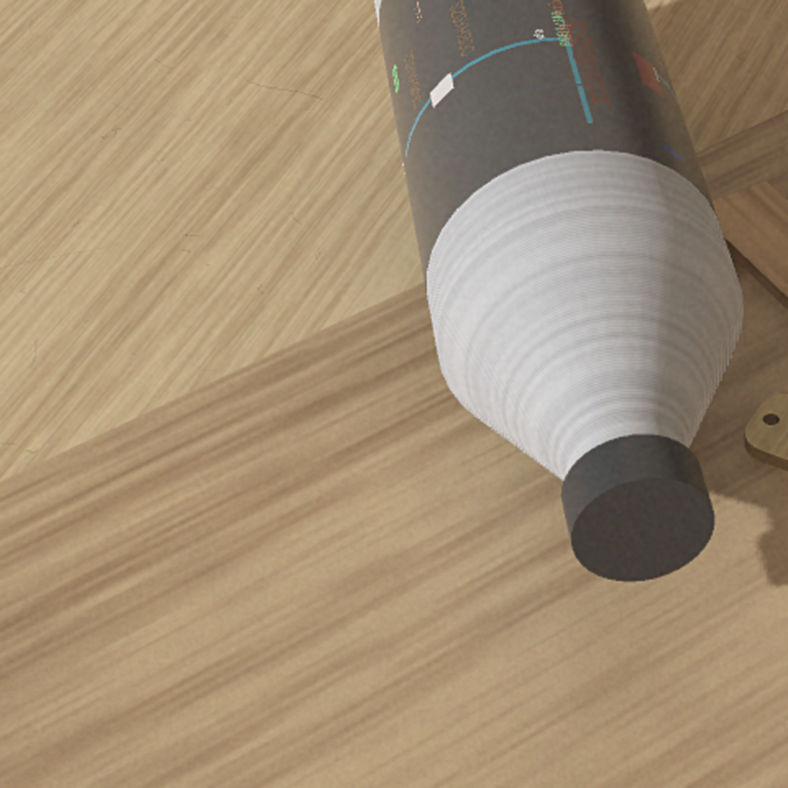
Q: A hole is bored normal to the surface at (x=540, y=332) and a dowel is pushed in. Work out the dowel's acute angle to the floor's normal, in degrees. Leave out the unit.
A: 45
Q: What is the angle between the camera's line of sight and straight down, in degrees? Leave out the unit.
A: 48
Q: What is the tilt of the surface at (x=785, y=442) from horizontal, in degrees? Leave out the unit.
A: 0
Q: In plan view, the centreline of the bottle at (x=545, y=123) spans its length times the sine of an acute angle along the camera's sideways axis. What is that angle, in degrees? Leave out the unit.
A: 2
